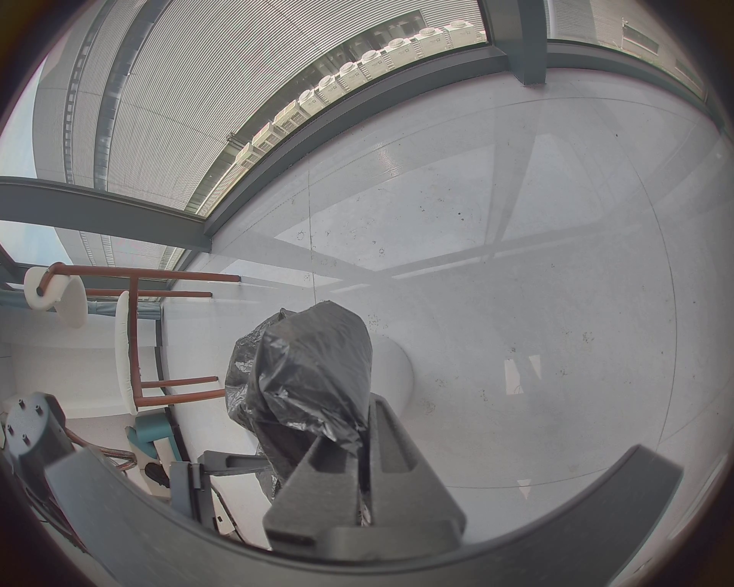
| camera distance difference the point at (214,255) vs the point at (369,208) | 44cm. |
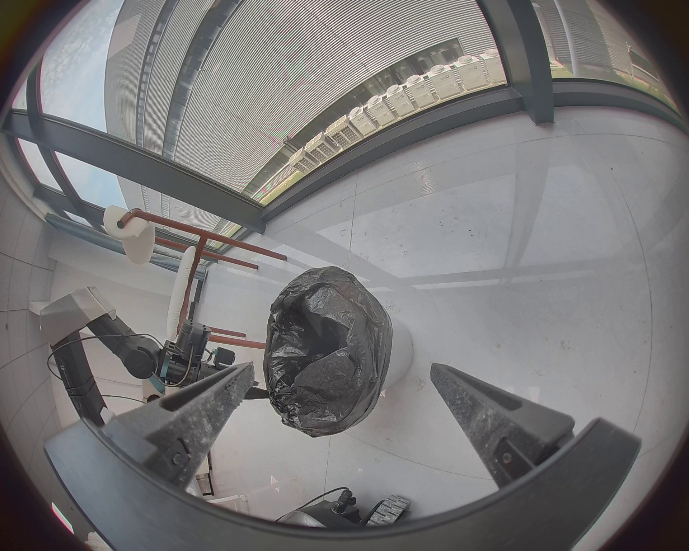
| camera distance difference the point at (370,141) vs the point at (353,315) | 37cm. |
